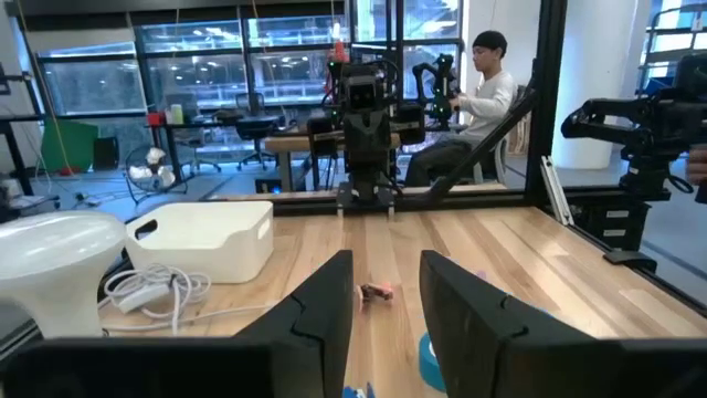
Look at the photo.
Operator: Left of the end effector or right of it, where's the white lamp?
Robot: left
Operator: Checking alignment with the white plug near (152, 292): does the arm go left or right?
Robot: left
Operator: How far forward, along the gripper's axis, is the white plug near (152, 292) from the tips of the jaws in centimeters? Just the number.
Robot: 28
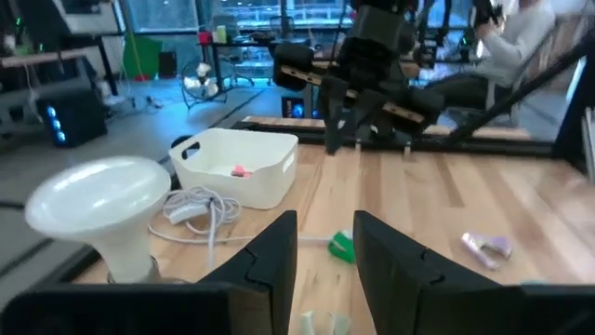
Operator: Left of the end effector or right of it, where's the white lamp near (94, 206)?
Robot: left
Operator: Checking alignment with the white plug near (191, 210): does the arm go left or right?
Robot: left
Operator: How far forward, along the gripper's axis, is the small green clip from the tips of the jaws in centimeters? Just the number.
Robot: 23
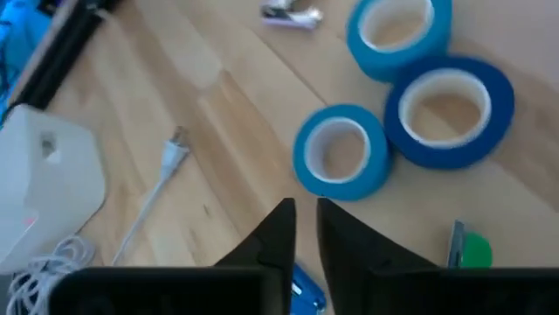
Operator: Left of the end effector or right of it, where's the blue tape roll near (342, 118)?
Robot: right
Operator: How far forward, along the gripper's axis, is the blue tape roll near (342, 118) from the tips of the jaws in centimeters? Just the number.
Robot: 8
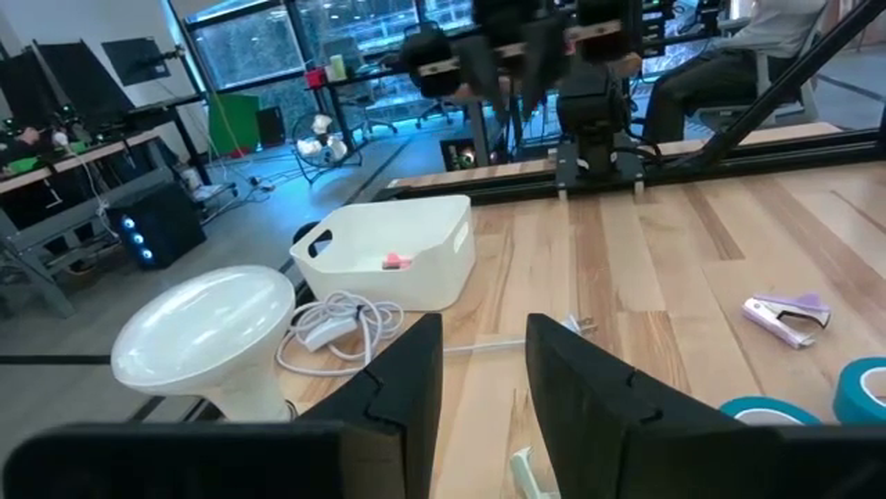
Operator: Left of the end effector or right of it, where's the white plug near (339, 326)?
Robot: left
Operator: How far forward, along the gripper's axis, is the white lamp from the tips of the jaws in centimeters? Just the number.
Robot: 9
